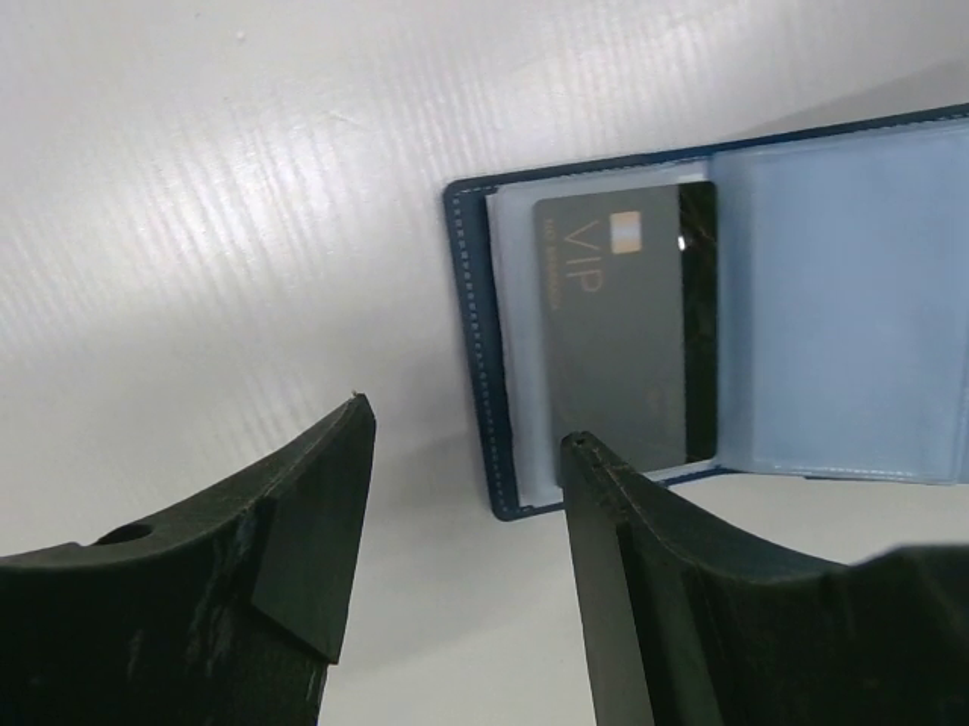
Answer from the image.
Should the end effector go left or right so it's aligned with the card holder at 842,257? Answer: right
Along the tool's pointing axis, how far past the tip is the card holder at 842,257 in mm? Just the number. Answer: 52
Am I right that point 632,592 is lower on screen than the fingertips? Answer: yes
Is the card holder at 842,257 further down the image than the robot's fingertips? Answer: no
